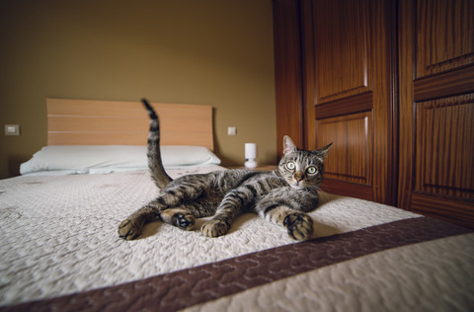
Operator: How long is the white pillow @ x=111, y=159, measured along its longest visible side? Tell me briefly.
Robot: Around 4.0ft long.
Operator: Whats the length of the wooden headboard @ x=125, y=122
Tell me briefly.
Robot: Around 4.0ft long.
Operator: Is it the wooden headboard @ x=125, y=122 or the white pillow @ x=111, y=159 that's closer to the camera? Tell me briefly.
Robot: the white pillow
